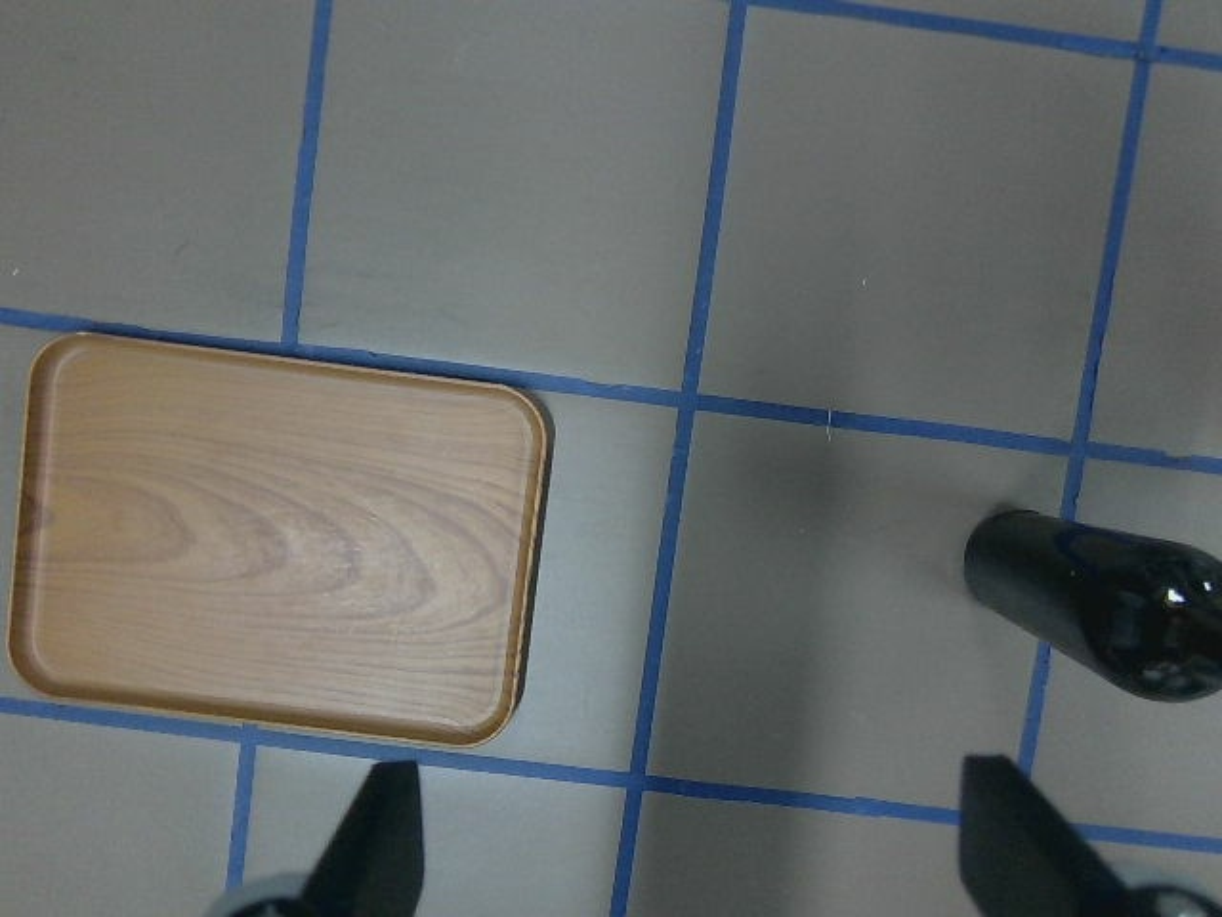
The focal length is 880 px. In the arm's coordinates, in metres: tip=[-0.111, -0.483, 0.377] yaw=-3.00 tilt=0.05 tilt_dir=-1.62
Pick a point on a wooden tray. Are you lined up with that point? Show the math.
Wooden tray: at (270, 539)
Spot straight below the gripper: (631, 517)
Error right in the image ≈ -0.221 m
Error up in the image ≈ -0.011 m
Image right, in the arm's axes = (cos(yaw), sin(yaw)) = (cos(-3.00), sin(-3.00)) = (-0.990, -0.141)
Image up, in the arm's axes = (-sin(yaw), cos(yaw)) = (0.141, -0.990)
Move = error right × image right + error up × image up = -0.221 × (-0.990, -0.141) + (-0.011) × (0.141, -0.990) = (0.217, 0.042) m
Goal = tip + move = (-0.111, -0.483) + (0.217, 0.042) = (0.106, -0.441) m
Distance to move = √(0.217² + 0.042²) = 0.221 m
Lined up (within 0.02 m)? 0.221 ≥ 0.02, so no
